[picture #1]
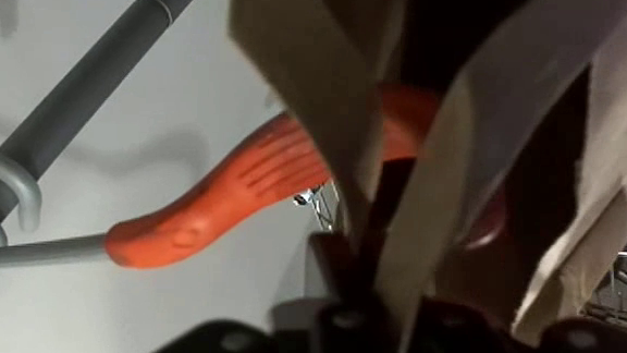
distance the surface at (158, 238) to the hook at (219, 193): 2 cm.
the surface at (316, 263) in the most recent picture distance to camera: 16 cm.
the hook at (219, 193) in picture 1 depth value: 21 cm.
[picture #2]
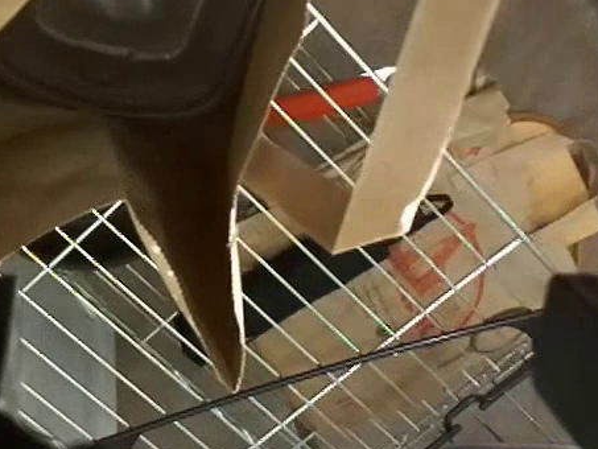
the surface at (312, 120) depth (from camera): 98 cm.
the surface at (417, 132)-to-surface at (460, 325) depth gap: 86 cm.
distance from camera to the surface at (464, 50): 28 cm.
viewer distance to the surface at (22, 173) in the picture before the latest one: 41 cm.
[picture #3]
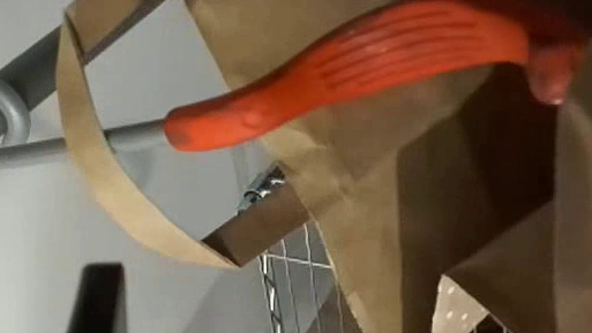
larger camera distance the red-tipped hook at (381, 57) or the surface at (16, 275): The surface at (16, 275).
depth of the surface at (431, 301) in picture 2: 112 cm.
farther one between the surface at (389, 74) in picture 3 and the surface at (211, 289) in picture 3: The surface at (211, 289) in picture 3.
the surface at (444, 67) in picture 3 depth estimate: 24 cm.
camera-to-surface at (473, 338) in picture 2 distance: 116 cm.
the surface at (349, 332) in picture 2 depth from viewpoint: 111 cm.
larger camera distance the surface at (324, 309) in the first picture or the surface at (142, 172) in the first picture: The surface at (142, 172) in the first picture.
